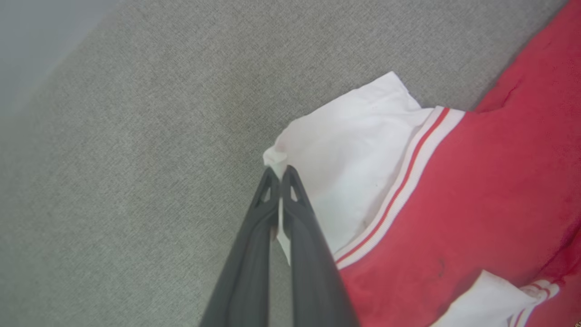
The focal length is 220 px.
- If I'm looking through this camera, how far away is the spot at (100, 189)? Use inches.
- 6.5 inches
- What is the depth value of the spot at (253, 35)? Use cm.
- 16.8 centimeters
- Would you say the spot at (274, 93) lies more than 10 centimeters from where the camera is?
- yes
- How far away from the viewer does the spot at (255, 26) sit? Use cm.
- 16.8 centimeters
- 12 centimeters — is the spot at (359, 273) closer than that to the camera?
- no
